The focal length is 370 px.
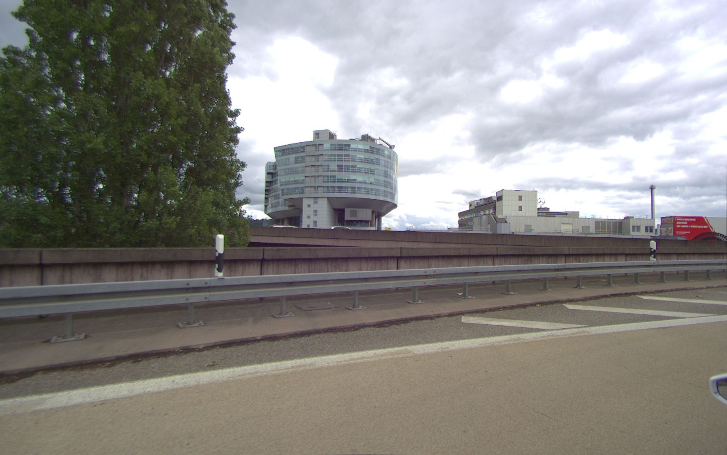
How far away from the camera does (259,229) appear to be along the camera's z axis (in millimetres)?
38216

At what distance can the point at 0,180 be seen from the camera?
9.29 meters

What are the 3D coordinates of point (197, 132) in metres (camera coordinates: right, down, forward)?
(-5.77, -3.19, 12.73)

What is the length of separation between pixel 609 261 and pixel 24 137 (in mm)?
15580

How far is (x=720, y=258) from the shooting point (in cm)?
1243

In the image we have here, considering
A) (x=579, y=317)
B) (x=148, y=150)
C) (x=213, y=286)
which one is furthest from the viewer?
(x=148, y=150)

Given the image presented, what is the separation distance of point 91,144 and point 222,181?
458cm

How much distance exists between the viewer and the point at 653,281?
1083cm

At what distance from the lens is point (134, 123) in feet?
34.3

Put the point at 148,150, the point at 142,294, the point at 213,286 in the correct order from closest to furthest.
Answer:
the point at 142,294 < the point at 213,286 < the point at 148,150

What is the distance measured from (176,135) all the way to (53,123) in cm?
281

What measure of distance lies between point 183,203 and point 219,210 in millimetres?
1195

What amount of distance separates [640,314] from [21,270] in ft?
32.4

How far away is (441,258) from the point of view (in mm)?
8918

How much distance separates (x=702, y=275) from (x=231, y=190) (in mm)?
17069

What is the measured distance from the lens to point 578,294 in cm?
847

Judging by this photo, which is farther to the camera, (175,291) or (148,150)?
(148,150)

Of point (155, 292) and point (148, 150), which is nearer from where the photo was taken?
point (155, 292)

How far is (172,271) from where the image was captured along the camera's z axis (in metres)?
5.92

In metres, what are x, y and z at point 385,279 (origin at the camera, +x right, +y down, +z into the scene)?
(0.34, 0.83, 6.56)

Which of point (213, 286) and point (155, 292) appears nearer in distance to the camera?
point (155, 292)

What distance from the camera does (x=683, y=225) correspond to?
3595 centimetres

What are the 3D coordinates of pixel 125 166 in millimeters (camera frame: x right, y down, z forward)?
(-7628, -1944, 11802)
